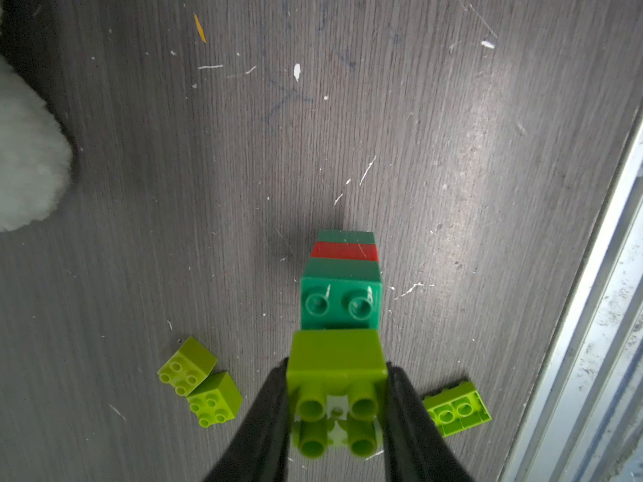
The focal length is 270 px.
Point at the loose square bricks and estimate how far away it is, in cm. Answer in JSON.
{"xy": [215, 398], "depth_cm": 22.4}
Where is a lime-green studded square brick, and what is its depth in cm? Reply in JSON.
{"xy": [337, 362], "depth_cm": 8.4}
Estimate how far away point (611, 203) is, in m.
0.18
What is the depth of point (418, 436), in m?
0.06
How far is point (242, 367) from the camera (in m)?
0.24
